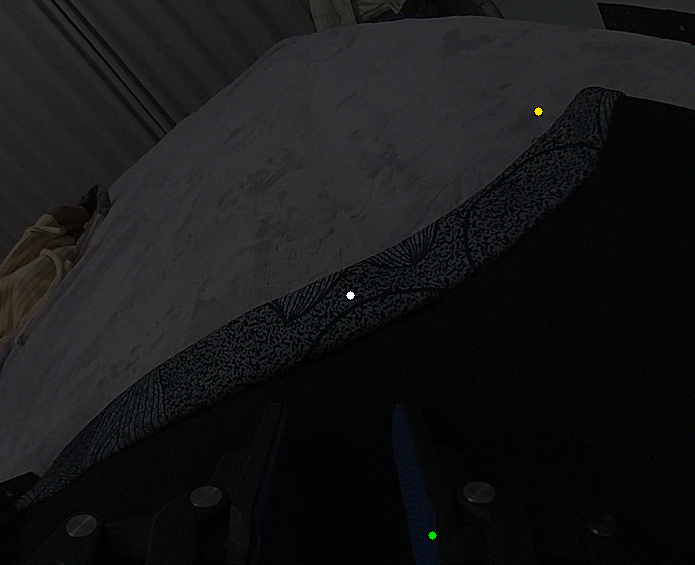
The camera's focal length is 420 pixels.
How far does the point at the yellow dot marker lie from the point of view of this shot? About 0.179 m
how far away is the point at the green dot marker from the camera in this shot About 0.062 m
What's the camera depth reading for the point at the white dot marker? About 0.142 m
